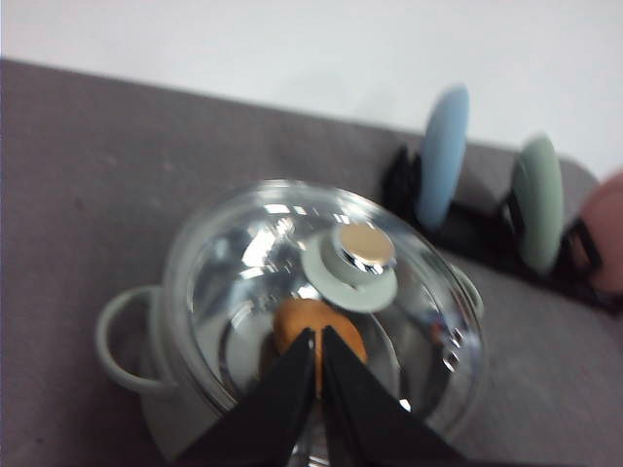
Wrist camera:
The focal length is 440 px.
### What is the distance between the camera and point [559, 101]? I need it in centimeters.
I'd estimate 93.7 cm.

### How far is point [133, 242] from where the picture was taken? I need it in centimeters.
Around 47.8 cm.

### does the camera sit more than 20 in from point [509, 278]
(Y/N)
Y

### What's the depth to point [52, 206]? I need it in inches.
That's 18.7 in.

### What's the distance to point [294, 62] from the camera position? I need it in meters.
I'd say 0.746 m.

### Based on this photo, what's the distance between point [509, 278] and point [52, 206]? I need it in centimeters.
Around 61.1 cm, point to point.

